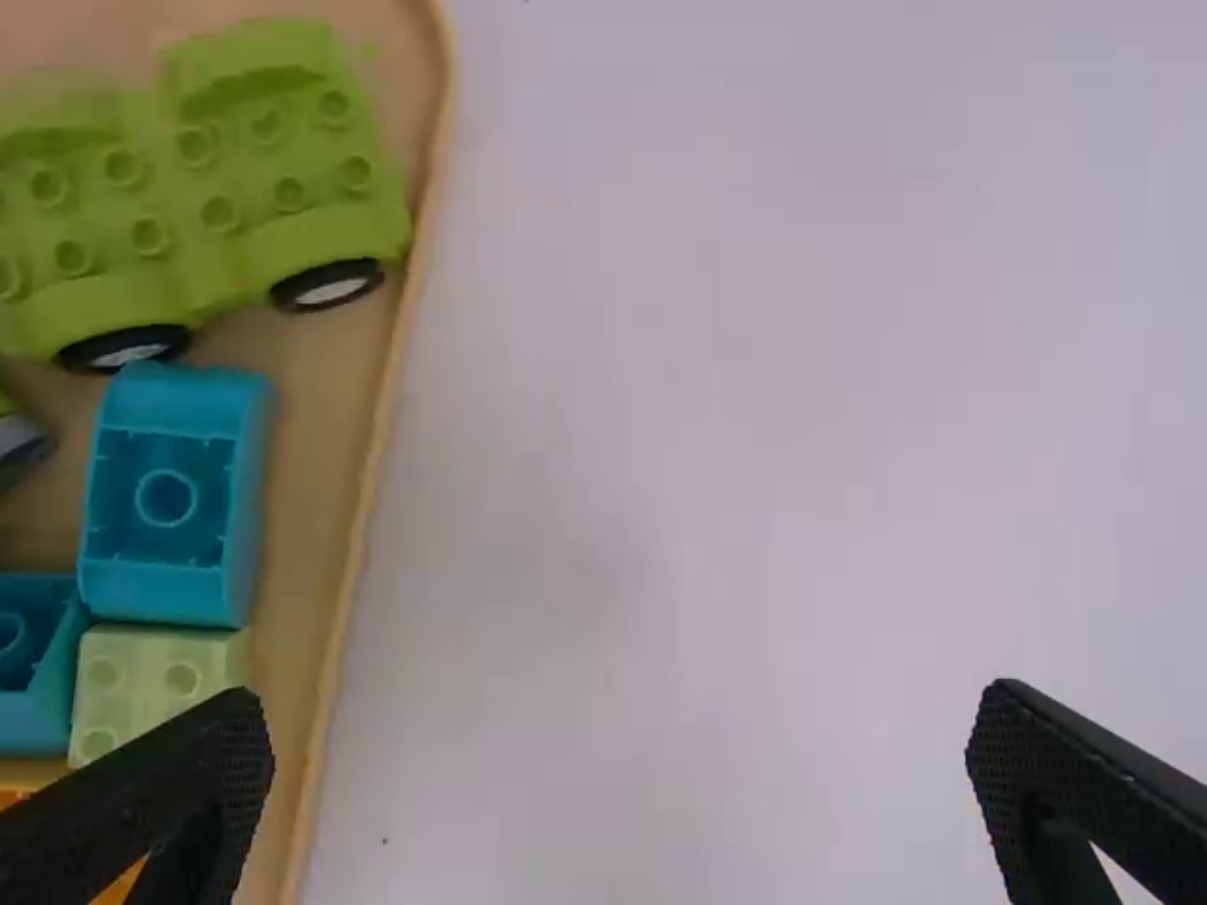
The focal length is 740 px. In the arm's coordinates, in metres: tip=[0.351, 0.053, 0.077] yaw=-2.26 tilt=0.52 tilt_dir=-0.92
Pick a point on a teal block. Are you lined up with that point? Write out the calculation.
Teal block: at (166, 494)
Spot straight below the gripper: (571, 604)
Gap right in the picture ≈ -0.093 m
Gap up in the picture ≈ 0.031 m
Picture right, in the arm's axes = (cos(yaw), sin(yaw)) = (cos(-2.26), sin(-2.26)) = (-0.636, -0.772)
Picture up, in the arm's axes = (-sin(yaw), cos(yaw)) = (0.772, -0.636)
Move = gap right · picture right + gap up · picture up = -0.093 · (-0.636, -0.772) + 0.031 · (0.772, -0.636) = (0.083, 0.052) m
Target = tip + move = (0.351, 0.053) + (0.083, 0.052) = (0.434, 0.105) m
Length of the move = √(0.083² + 0.052²) = 0.098 m
Lined up (within 0.02 m)? 0.098 ≥ 0.02, so no
